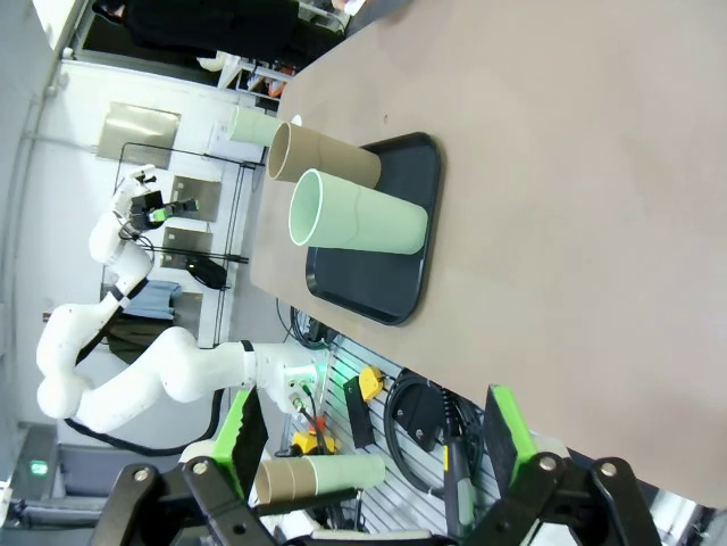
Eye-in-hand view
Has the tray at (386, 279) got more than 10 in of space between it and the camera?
Yes
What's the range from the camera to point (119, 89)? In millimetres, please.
About 3264 mm from the camera.
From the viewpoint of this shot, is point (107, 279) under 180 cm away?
No
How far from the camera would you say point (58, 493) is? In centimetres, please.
The depth is 345 cm.
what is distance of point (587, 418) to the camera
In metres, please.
It's about 0.31 m away.
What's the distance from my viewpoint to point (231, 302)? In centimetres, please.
I'd estimate 427 cm.
